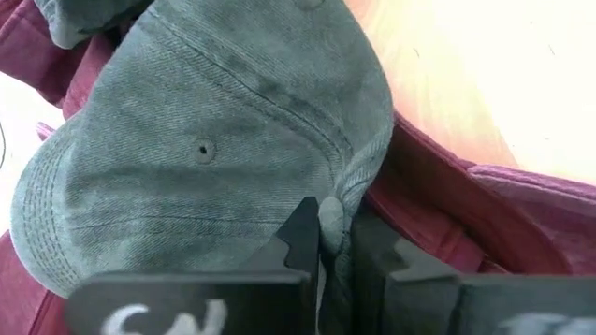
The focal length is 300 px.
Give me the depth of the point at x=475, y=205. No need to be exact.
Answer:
4in
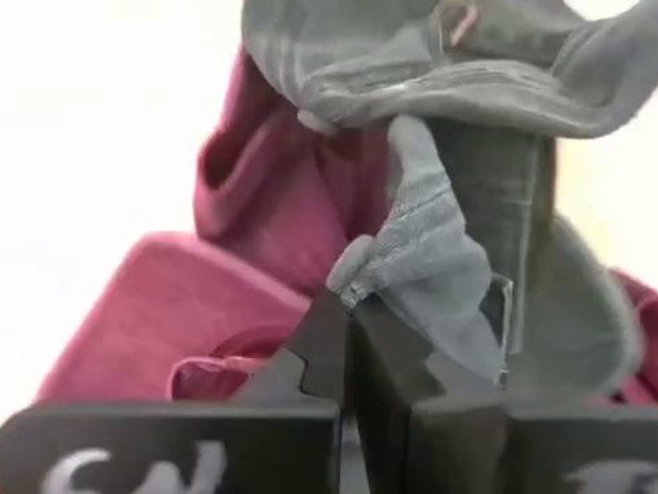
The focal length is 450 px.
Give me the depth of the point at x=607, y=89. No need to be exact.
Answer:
5in
